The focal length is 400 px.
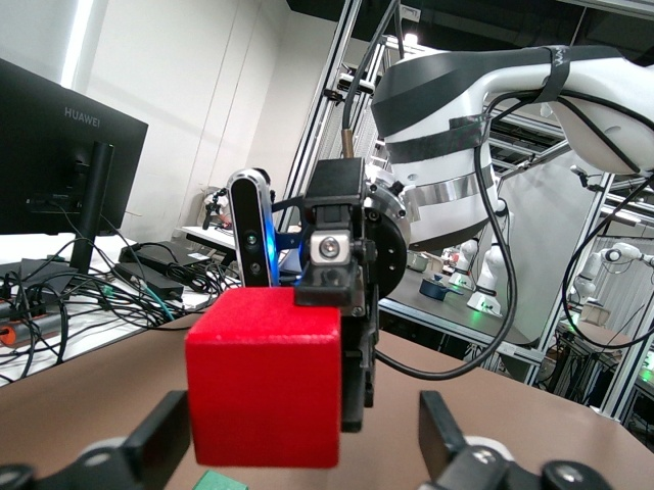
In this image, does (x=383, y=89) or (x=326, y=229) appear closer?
(x=326, y=229)

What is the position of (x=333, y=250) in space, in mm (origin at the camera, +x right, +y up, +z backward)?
(1, 0, -154)

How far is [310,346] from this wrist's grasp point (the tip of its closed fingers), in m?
0.053

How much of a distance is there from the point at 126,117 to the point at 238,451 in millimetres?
1162

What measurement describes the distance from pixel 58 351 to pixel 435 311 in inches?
70.68

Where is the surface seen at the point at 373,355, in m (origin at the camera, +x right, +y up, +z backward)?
(0.025, -0.061, -0.226)

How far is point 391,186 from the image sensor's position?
33.3 centimetres

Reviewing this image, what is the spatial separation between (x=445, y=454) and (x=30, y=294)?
80.0 centimetres

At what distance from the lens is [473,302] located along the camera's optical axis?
2.524 meters

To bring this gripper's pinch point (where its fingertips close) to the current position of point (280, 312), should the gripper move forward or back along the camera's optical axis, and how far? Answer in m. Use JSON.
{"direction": "back", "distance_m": 0.027}

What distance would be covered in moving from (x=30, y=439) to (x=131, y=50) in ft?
10.526

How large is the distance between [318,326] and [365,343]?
6.1 centimetres

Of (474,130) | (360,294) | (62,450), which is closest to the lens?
(360,294)

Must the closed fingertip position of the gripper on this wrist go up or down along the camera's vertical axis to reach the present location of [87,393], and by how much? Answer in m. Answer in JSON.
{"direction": "down", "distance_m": 0.147}

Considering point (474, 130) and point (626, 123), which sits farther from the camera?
point (626, 123)

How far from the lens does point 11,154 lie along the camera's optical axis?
78.4cm

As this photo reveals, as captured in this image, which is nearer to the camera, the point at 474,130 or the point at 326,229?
the point at 326,229

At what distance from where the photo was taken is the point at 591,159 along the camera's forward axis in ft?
1.594

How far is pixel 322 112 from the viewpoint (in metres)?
1.423

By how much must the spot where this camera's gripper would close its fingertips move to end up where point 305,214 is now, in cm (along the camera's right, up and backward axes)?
(-0.1, 7.8, -1.7)

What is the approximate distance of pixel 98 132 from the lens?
0.988 metres

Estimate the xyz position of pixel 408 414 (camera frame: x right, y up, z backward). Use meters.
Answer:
(0.162, -0.344, -0.819)

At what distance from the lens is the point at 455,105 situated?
1.178 ft

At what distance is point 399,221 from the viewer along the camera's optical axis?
0.952 ft

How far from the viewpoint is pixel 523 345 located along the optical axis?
6.342ft

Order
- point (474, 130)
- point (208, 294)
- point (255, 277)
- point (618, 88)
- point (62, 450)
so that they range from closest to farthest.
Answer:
point (255, 277)
point (474, 130)
point (618, 88)
point (62, 450)
point (208, 294)

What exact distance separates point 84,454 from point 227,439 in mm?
41
